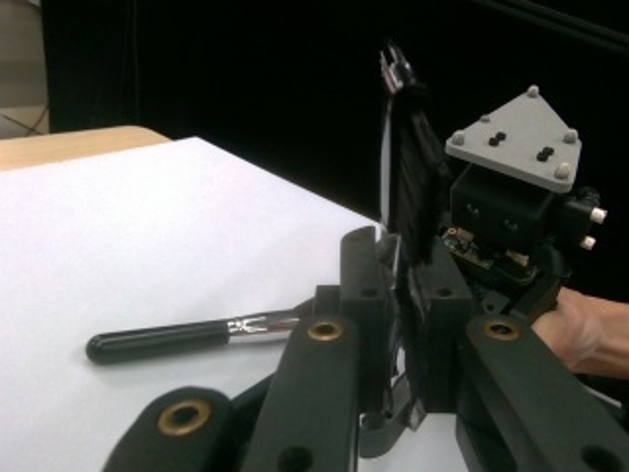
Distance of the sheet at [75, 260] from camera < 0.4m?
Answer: Yes
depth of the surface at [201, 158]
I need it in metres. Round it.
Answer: 0.55m
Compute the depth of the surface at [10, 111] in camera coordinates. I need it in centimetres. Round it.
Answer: 168cm
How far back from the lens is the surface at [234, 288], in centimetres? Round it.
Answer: 35cm
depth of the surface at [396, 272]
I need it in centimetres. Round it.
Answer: 9cm
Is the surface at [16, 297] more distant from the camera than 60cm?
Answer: No
